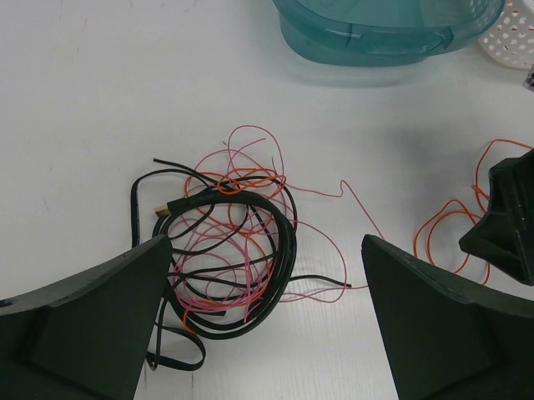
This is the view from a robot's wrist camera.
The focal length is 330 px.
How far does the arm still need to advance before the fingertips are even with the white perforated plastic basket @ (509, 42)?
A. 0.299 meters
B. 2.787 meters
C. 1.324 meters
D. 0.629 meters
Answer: A
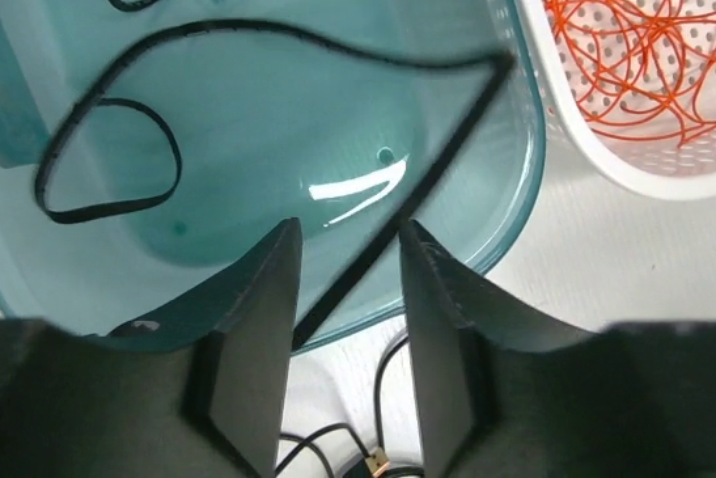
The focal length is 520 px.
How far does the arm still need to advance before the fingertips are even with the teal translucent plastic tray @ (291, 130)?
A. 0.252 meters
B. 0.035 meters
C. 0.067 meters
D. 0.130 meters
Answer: D
